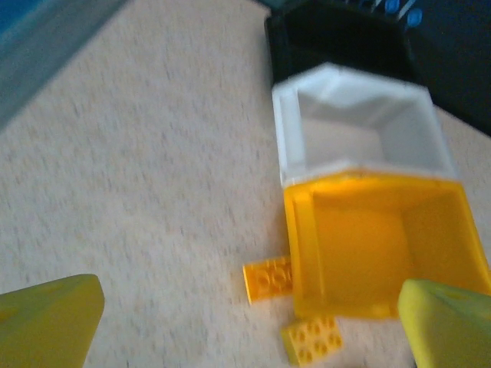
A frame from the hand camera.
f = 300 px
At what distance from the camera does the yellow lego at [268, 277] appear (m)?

0.264 meters

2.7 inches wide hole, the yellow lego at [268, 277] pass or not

yes

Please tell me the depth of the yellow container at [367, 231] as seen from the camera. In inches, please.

13.4 inches

